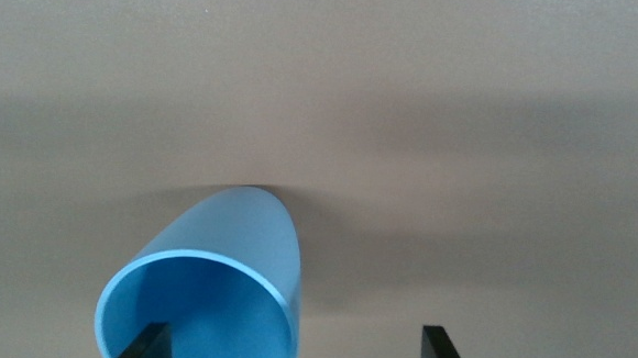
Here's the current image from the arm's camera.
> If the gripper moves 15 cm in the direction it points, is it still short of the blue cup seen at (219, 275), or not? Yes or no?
no
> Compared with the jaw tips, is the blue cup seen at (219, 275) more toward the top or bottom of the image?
top
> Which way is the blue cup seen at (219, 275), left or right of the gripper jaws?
left
